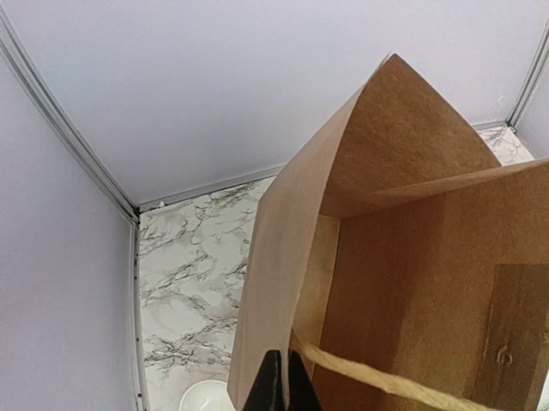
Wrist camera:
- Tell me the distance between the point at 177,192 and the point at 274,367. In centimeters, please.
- 67.4 cm.
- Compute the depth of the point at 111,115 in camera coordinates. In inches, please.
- 18.9 in.
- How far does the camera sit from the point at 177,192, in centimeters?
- 69.6 cm.
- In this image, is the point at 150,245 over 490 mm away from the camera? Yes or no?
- Yes.
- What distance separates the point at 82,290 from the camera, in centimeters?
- 43.2 cm.
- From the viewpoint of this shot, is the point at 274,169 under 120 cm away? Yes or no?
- Yes.
